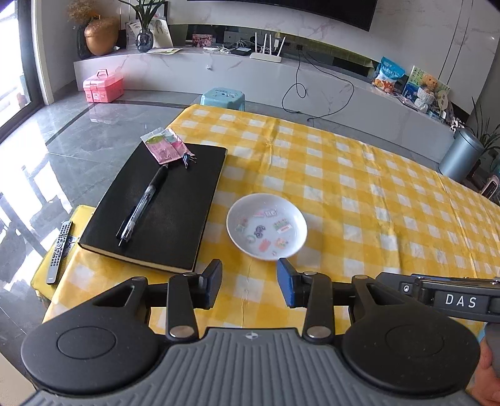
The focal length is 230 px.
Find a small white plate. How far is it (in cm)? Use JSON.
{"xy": [267, 225], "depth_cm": 28.5}
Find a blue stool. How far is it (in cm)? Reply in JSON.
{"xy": [222, 97], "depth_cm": 110.3}
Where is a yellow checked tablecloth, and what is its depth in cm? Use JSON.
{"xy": [359, 187], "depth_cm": 36.4}
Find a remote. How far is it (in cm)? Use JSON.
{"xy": [59, 251], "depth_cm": 51.1}
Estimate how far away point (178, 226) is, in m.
0.242
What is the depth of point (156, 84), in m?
1.389
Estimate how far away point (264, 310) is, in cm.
21.7
